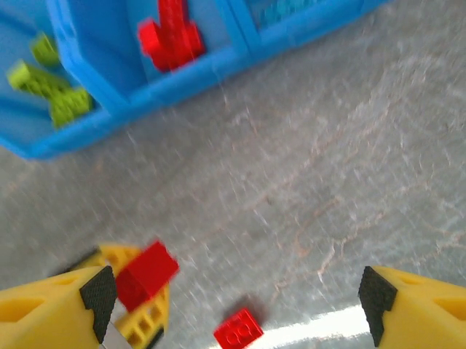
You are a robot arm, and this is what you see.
**Question:** Cutting the print down the middle and keeping only the left piece, would you still have most of the green brick at (70,105)?
A: yes
B: no
**Answer:** A

**Question:** If the gripper moved a little to the left in this view, would it get closer to the yellow-green lego at (26,78)?
A: yes
B: no
**Answer:** A

**Question:** Holding the green brick at (70,105) still, which way must the gripper be shifted, right or left as the camera sees it, to end up at the green brick at (70,105)?
A: left
B: right
**Answer:** A

